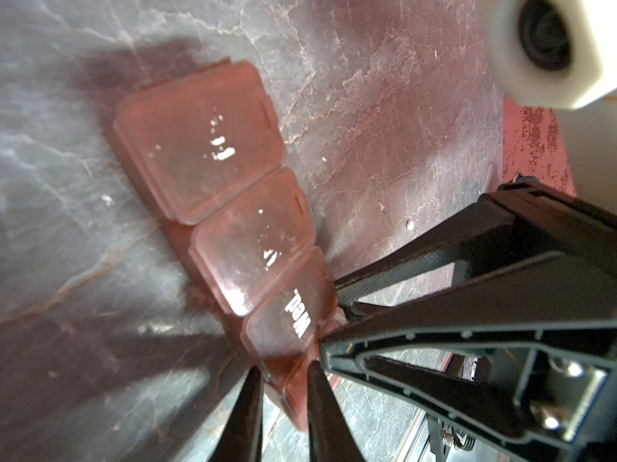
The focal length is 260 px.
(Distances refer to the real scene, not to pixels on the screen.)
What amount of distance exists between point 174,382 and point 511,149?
1.959ft

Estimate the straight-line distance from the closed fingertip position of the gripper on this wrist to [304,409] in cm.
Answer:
1.3

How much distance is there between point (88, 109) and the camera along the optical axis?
61 mm

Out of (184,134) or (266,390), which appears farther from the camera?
(266,390)

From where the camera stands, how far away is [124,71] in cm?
6.6

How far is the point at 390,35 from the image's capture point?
0.17 m

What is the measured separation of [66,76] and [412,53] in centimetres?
20.5

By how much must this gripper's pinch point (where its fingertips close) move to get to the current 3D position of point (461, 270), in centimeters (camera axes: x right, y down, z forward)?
(7.4, -3.5, 2.4)

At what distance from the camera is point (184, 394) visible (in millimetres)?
84

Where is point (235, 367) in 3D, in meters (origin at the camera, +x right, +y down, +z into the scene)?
(-0.029, 0.049, 0.099)

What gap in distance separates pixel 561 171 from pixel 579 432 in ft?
1.72

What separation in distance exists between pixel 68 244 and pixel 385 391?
111 millimetres

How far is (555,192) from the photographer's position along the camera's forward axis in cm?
12.2

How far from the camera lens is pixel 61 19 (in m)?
0.06

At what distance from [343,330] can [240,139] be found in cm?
6.9

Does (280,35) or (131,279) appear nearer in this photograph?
(131,279)

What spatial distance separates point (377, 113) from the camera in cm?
16.2

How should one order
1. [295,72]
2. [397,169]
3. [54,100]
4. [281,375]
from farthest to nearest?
[397,169] > [295,72] > [281,375] > [54,100]

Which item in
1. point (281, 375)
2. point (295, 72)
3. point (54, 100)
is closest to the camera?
point (54, 100)

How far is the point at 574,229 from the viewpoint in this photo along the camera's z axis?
9.5 centimetres

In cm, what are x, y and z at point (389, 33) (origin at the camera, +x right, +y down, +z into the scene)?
(4.9, -11.4, 16.6)

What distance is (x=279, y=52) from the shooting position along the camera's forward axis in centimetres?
10.4

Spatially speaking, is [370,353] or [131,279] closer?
[131,279]

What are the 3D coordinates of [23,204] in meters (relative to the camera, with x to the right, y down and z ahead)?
(-0.065, -0.006, 0.053)

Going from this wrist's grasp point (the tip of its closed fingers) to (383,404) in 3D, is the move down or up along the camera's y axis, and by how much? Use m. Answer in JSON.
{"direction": "down", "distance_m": 0.067}

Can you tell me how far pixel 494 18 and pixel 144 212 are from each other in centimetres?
10.7

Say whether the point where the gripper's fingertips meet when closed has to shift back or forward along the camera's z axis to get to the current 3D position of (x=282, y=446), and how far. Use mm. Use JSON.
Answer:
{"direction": "forward", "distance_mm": 27}
